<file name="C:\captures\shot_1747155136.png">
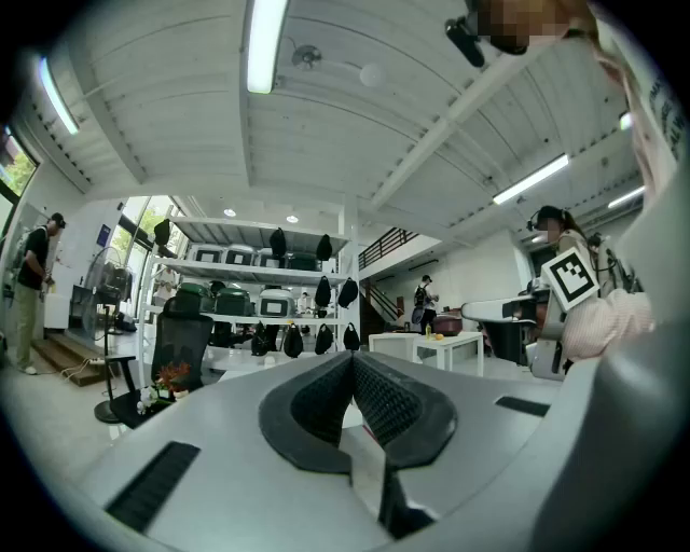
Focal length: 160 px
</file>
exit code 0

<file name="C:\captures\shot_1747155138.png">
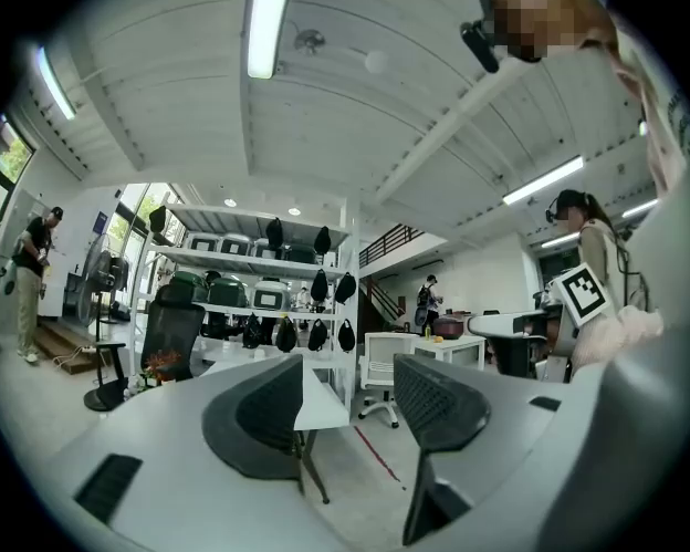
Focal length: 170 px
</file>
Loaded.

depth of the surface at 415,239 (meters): 4.42
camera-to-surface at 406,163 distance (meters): 1.78
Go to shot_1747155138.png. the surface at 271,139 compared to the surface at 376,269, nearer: surface at 271,139
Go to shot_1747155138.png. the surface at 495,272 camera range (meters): 3.19
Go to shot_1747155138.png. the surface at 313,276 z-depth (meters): 1.78
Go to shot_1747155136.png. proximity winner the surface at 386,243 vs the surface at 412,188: surface at 412,188
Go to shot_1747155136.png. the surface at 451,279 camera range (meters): 4.30
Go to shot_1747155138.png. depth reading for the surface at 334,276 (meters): 1.67
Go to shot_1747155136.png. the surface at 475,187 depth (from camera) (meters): 2.05
